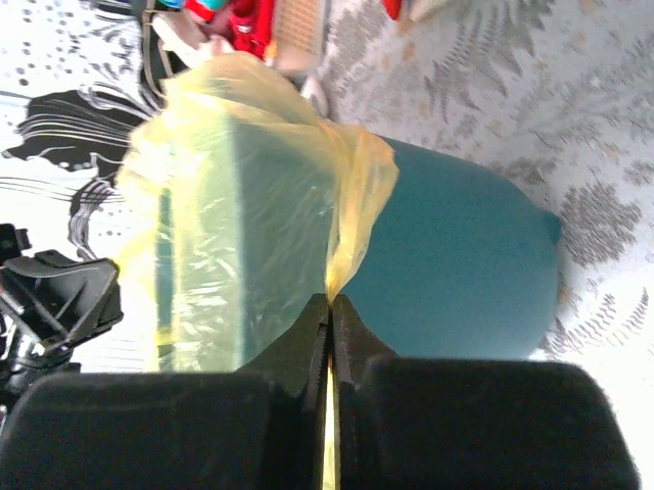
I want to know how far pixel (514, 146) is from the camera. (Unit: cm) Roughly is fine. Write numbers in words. Thirty-five centimetres.
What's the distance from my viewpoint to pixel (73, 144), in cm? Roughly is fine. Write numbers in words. Seventy-five centimetres.
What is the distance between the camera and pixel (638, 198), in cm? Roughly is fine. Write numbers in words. Twenty-seven centimetres.
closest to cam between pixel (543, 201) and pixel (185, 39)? Pixel (543, 201).
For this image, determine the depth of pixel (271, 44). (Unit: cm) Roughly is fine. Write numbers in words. Fifty-seven centimetres.
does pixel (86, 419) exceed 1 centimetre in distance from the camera Yes.
